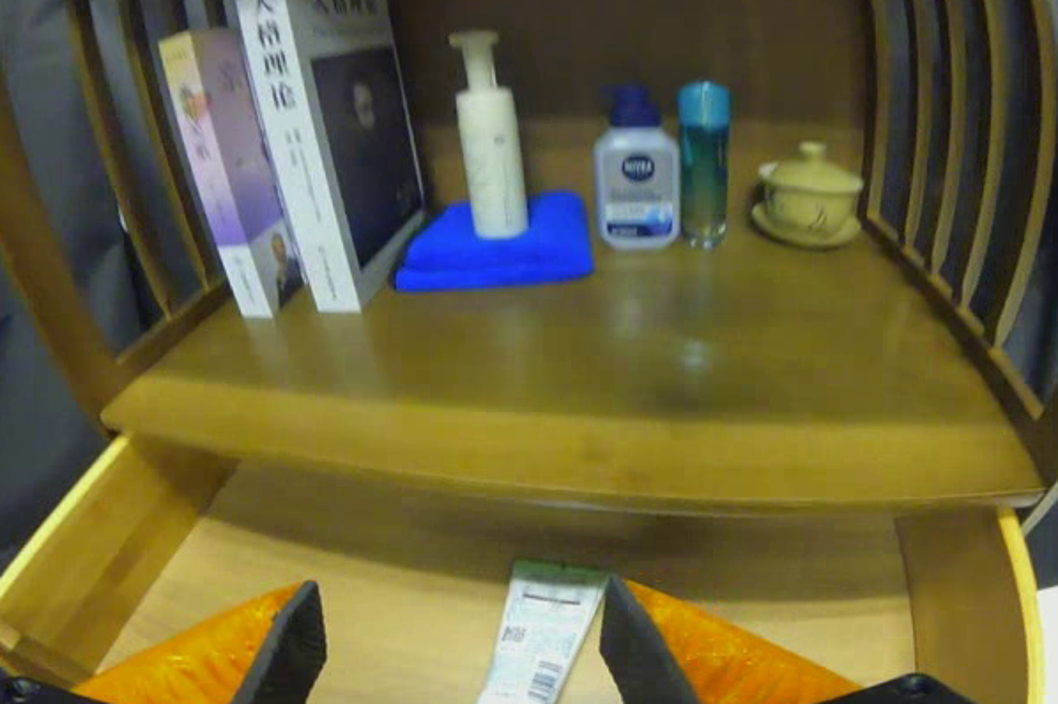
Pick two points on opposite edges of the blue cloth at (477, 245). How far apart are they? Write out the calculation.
Real span ~ 13.0 cm
Opposite edges: (405, 255), (586, 232)
Span in the image = sqrt((586 - 405)**2 + (255 - 232)**2) = 182 px
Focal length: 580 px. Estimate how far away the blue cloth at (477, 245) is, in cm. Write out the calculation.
Distance = focal length * real span / span in the image = 580 * 13.0 / 182 = 41.4 cm
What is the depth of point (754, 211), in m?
0.409
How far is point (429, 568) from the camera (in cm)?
32.6
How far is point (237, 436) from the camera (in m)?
0.290
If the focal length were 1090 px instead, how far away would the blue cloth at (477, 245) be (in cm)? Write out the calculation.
Distance = focal length * real span / span in the image = 1090 * 13.0 / 182 = 77.9 cm
